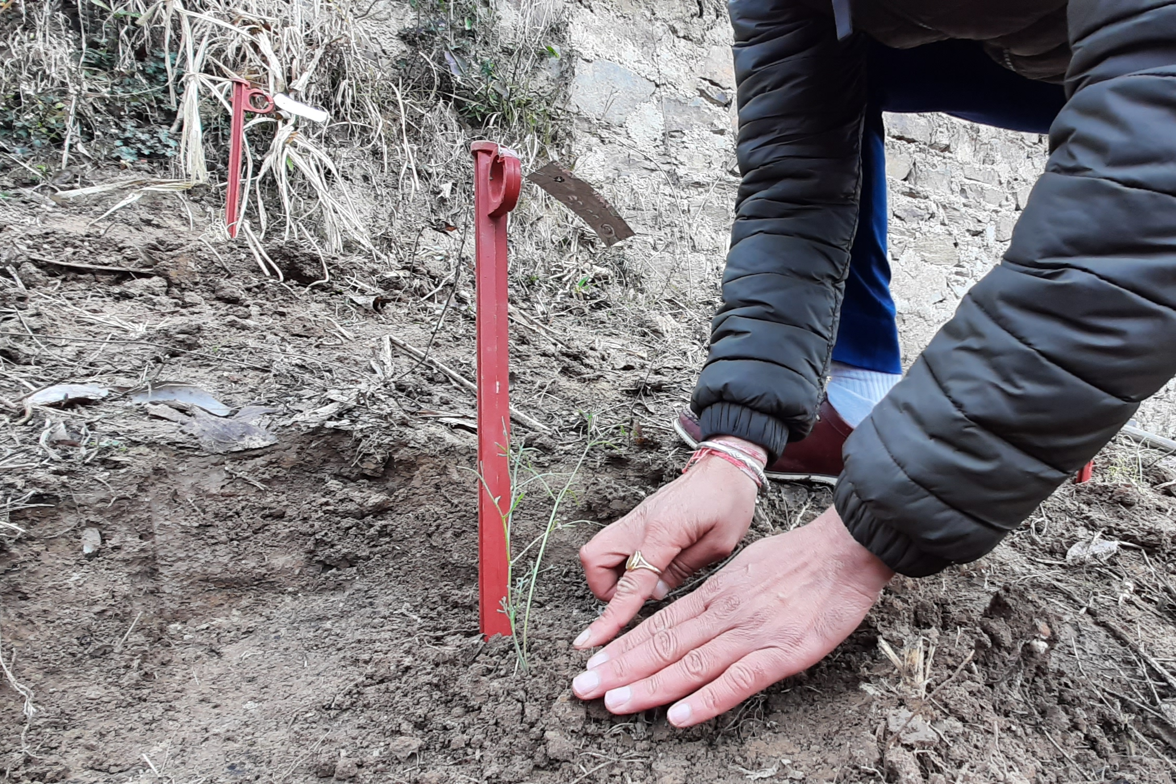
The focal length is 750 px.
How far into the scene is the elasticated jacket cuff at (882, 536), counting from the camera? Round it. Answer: 15 in
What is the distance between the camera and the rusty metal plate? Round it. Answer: 18 in
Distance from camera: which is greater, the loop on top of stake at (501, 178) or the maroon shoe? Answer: the maroon shoe
